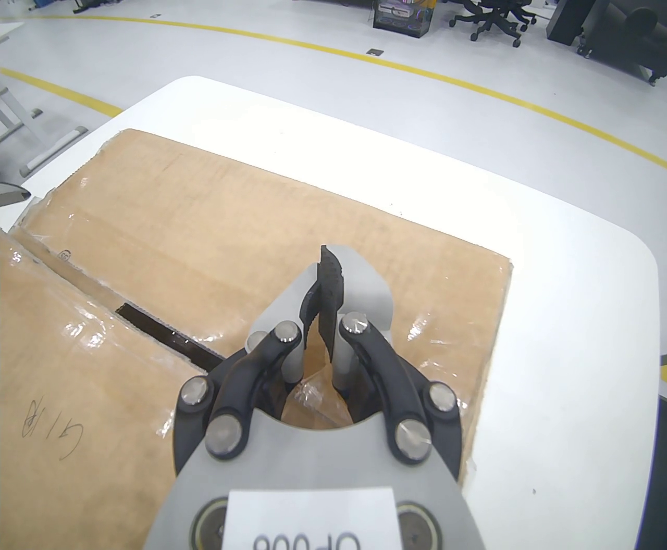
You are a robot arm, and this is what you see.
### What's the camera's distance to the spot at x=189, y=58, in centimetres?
Approximately 197.6 centimetres.

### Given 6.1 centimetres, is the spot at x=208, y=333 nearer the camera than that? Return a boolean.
False

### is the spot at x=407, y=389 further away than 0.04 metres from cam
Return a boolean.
True

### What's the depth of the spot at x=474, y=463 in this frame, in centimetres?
It's 21.9 centimetres away.

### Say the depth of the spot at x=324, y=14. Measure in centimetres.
235.2 centimetres or so.

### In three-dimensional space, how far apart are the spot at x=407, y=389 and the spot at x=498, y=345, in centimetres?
It's about 27.0 centimetres.

